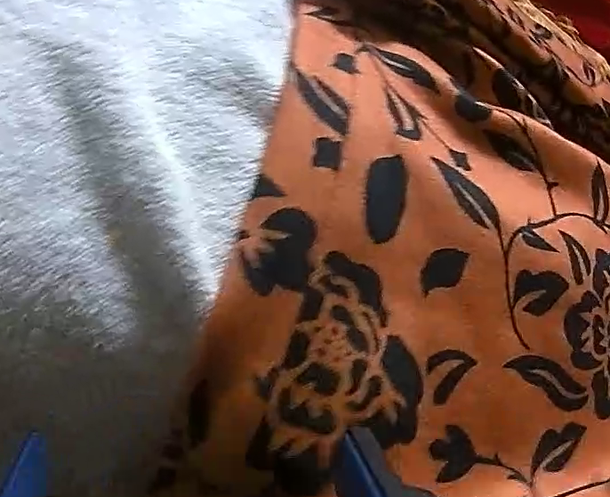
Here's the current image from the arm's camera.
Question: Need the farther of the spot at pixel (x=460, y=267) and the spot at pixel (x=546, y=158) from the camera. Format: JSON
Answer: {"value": "spot at pixel (x=546, y=158)"}

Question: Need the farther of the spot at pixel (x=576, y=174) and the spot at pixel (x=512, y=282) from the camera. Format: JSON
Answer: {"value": "spot at pixel (x=576, y=174)"}

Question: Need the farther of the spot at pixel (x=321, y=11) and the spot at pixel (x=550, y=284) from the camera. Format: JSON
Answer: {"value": "spot at pixel (x=321, y=11)"}

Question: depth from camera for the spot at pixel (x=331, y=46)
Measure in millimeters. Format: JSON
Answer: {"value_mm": 180}

